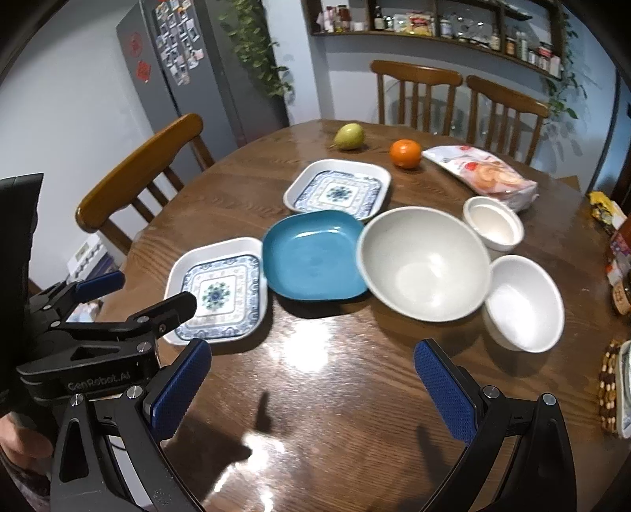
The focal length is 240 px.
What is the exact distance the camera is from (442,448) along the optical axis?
156 millimetres

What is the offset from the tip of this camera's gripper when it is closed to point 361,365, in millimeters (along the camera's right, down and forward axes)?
(47, 57, 92)

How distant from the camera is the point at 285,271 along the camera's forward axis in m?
0.296

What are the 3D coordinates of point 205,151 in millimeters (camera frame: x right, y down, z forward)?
(-314, -347, 598)

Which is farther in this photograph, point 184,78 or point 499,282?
point 184,78

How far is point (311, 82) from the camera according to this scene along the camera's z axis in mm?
1068

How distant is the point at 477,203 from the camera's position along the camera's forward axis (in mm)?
254

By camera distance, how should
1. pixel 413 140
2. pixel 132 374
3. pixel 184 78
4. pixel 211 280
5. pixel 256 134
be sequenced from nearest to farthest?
pixel 132 374, pixel 211 280, pixel 413 140, pixel 184 78, pixel 256 134

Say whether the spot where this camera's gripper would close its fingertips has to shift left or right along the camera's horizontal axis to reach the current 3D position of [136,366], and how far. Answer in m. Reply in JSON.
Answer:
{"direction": "left", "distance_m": 0.083}

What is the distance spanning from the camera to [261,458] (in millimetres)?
175

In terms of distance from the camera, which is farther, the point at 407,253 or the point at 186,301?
the point at 407,253

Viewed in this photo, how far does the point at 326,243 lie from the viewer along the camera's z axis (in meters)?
0.310

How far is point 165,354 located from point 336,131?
59.7 cm

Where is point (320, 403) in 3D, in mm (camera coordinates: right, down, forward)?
(7, 126, 205)

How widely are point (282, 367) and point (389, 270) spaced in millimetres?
156

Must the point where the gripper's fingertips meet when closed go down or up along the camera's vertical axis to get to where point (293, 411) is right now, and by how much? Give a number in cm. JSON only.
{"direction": "down", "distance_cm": 9.8}

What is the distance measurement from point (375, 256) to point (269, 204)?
0.710 feet

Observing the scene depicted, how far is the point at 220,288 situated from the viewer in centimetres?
30.1

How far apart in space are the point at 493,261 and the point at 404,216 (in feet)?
0.402

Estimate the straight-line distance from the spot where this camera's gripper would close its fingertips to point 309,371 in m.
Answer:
0.116

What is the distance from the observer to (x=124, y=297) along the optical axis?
319 mm

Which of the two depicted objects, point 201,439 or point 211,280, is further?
point 211,280

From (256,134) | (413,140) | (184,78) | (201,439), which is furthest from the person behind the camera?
(256,134)

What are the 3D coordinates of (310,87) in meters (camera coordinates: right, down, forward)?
(-0.014, -1.034, 1.091)

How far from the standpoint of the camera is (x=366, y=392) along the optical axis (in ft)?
0.674

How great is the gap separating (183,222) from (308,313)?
0.312 m

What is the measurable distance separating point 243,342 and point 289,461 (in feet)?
0.452
